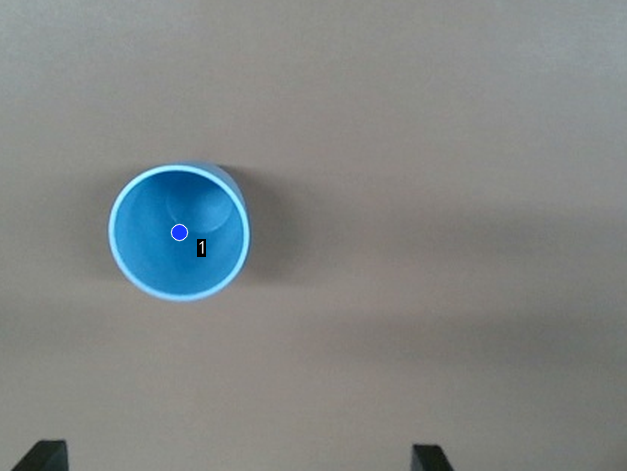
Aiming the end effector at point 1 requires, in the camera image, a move up.
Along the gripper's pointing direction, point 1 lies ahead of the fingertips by twenty-seven centimetres.
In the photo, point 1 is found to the left of the gripper.
